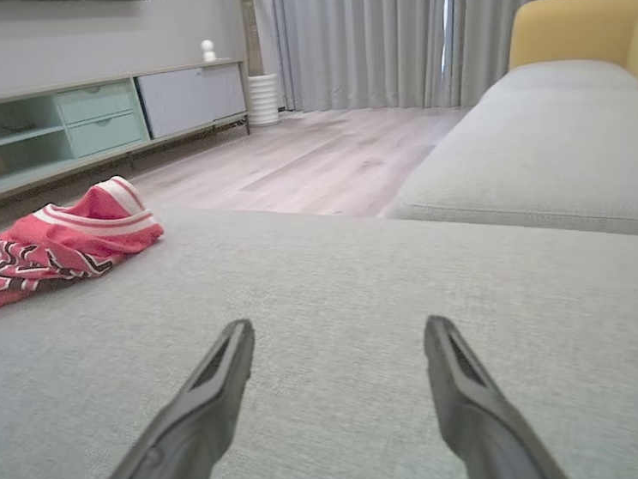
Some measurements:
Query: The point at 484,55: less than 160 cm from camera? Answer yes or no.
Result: no
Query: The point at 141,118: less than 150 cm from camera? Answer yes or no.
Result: no
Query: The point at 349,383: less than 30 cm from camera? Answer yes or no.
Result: yes
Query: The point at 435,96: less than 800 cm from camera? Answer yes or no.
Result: yes
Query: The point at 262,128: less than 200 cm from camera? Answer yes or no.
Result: no
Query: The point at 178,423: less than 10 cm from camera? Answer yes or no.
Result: yes
